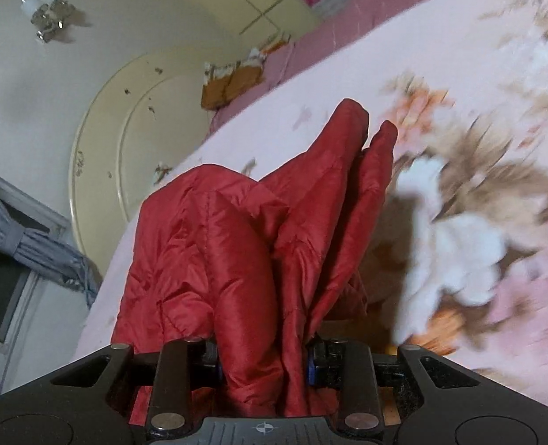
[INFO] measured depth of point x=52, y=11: 1091mm.
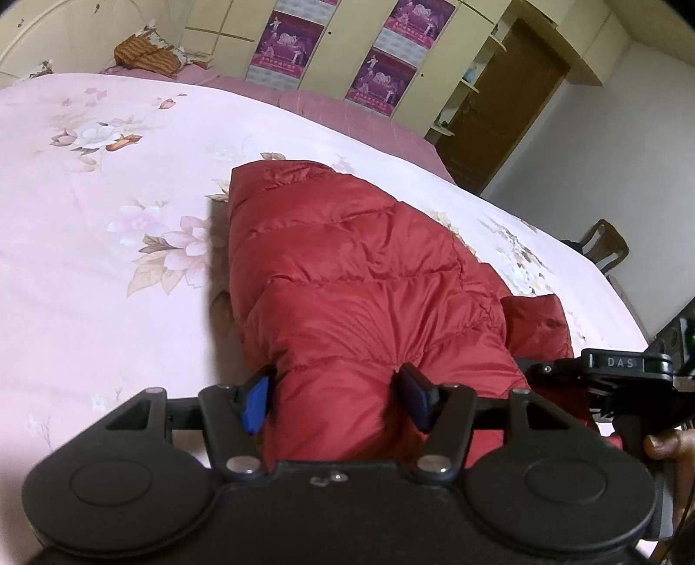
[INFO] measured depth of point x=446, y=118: 2474mm.
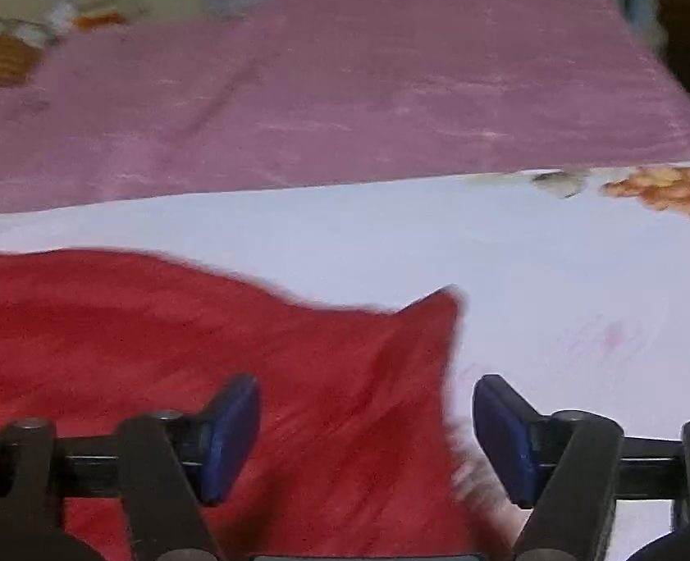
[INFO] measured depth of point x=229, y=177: 822mm.
